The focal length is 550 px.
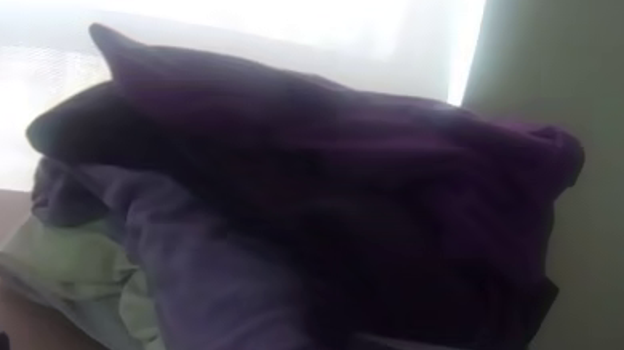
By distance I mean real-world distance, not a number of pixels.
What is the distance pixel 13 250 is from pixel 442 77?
70.0 centimetres

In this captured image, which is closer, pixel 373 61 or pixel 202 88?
pixel 202 88

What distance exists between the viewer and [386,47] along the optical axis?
800mm

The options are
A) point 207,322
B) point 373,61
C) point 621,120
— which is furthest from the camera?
point 373,61

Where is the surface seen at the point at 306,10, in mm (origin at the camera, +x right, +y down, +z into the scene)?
(-1, -229, 745)

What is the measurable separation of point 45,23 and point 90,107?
17.25 inches

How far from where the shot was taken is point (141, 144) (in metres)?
0.276

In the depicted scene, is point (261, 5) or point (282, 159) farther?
point (261, 5)

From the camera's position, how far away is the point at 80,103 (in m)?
0.296

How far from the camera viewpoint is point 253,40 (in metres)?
0.734

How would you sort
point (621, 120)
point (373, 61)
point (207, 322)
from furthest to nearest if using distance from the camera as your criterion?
1. point (373, 61)
2. point (621, 120)
3. point (207, 322)

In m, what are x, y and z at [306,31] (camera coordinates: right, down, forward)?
(-0.003, -0.201, 0.755)

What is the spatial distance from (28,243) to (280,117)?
172mm

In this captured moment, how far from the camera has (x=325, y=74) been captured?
782mm

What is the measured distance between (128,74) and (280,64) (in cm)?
49.6

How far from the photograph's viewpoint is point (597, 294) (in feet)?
1.972

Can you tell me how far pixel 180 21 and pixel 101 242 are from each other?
1.545ft

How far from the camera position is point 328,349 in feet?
0.684

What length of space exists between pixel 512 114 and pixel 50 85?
65.7cm

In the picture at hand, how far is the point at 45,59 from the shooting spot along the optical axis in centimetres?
64.9

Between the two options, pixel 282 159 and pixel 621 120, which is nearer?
pixel 282 159

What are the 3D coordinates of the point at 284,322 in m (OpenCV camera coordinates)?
(-0.010, 0.057, 0.210)

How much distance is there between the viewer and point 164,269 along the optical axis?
0.766ft
